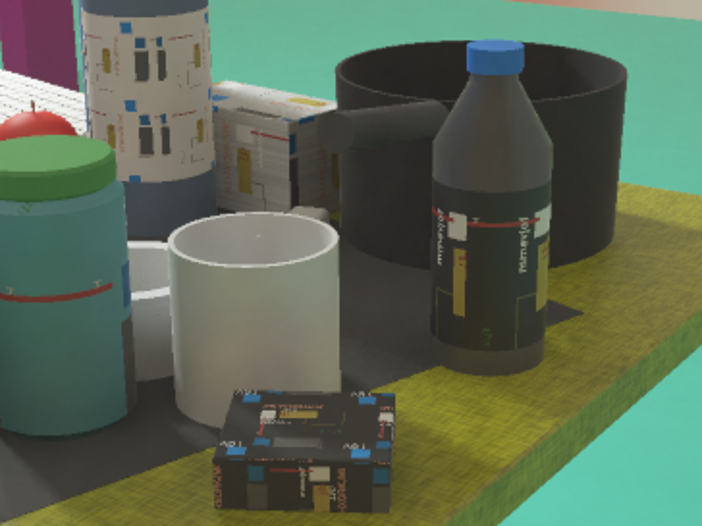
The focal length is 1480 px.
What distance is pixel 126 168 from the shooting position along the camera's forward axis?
3.378ft

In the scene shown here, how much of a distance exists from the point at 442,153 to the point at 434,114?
0.121 m

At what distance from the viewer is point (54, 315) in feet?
2.345

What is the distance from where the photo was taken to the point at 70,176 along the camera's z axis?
0.699 metres

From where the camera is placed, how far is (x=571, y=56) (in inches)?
42.60

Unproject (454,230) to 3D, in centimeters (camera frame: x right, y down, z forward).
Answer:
(5.5, -1.8, 79.4)

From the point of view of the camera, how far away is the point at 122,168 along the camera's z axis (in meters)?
1.031

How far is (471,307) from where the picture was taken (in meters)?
0.803

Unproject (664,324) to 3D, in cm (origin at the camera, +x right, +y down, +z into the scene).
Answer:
(18.7, 3.7, 88.4)

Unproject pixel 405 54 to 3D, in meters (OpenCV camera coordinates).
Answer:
(0.041, -0.155, 1.101)

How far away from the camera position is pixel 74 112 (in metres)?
1.316

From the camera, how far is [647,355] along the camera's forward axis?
2.776 feet

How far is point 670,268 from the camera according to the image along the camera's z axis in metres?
0.976
